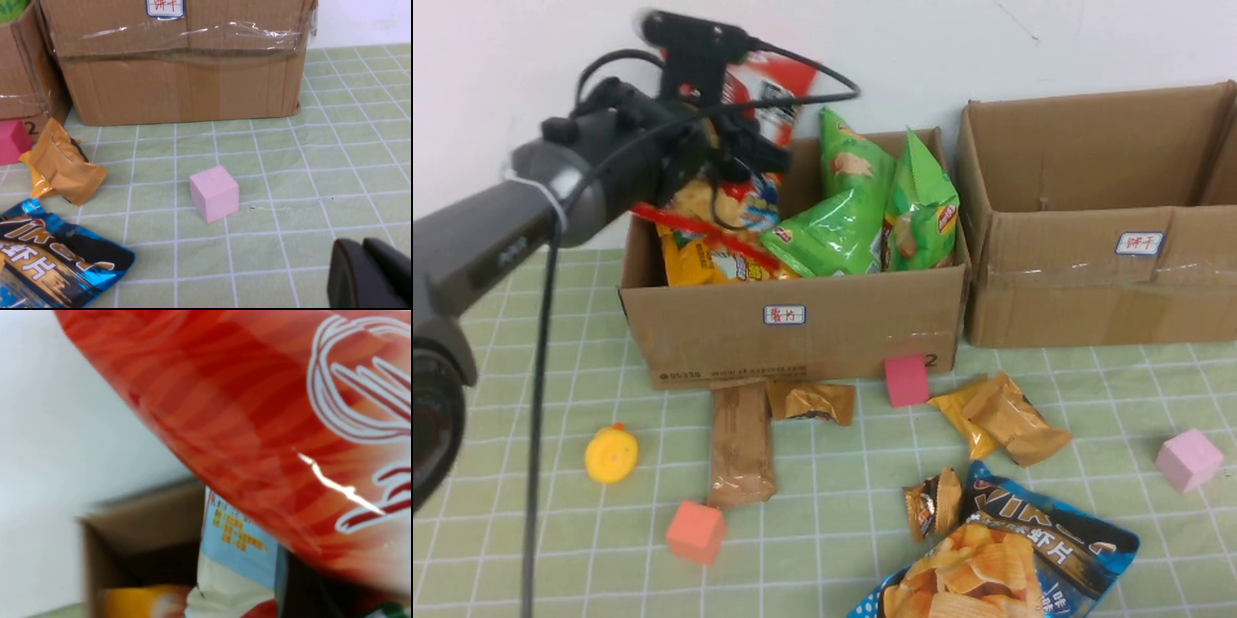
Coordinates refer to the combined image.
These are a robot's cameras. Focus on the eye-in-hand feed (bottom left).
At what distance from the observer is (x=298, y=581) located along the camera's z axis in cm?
8.4

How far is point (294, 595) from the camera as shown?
0.079 meters

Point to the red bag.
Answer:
[260, 411]

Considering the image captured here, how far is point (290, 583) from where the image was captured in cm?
8.3

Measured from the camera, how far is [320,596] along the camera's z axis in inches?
3.08
